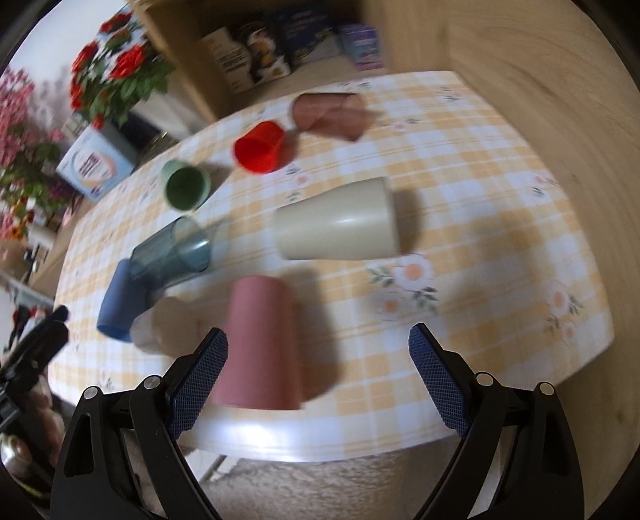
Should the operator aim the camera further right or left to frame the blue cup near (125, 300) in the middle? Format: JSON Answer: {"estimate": "left"}
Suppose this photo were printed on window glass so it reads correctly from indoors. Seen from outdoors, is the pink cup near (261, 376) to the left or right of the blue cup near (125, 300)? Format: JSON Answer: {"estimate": "left"}
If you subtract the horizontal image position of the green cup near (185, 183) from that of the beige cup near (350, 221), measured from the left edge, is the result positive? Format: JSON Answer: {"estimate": "yes"}
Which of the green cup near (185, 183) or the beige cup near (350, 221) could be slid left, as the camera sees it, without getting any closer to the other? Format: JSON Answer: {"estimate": "the green cup"}
